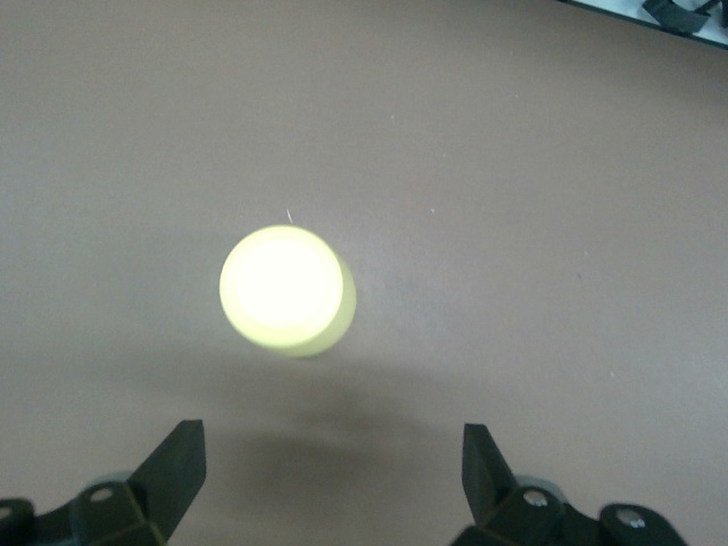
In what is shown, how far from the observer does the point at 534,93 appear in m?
0.31

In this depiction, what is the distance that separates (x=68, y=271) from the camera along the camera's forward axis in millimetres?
275

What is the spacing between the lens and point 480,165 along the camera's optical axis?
30.4 cm

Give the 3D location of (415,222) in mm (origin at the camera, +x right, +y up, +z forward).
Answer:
(33, 35, 296)

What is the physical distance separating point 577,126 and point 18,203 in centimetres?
37.9

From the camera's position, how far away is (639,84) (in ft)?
1.05

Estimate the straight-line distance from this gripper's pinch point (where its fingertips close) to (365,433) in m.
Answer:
0.12

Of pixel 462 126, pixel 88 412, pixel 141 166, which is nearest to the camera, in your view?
pixel 88 412

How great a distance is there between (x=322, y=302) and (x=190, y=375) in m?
0.12

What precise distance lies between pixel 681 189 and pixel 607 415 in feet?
0.56

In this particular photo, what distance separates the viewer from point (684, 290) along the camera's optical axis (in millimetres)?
304

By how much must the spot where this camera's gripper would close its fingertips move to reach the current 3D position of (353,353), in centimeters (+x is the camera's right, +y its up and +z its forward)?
(0.2, 1.0, 11.8)

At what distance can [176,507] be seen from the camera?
0.13m

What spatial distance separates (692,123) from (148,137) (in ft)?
1.26

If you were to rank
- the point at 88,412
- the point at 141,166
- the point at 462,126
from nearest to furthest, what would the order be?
the point at 88,412
the point at 141,166
the point at 462,126

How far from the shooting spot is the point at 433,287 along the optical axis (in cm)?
29.1

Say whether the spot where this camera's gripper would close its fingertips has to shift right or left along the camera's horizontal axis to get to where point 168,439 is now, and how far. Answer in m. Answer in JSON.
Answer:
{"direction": "left", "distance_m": 0.050}

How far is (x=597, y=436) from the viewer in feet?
0.94

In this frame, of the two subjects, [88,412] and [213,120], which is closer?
[88,412]

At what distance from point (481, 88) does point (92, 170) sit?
26.9cm

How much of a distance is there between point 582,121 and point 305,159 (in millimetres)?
200

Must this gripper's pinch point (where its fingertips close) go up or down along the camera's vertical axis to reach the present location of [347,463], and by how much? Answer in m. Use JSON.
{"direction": "down", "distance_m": 0.058}

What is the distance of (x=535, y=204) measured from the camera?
303mm

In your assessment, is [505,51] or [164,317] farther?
[505,51]

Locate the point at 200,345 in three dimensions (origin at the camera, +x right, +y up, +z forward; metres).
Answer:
(-0.104, -0.044, 0.275)

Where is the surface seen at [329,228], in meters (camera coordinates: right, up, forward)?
(-0.025, 0.031, 0.291)
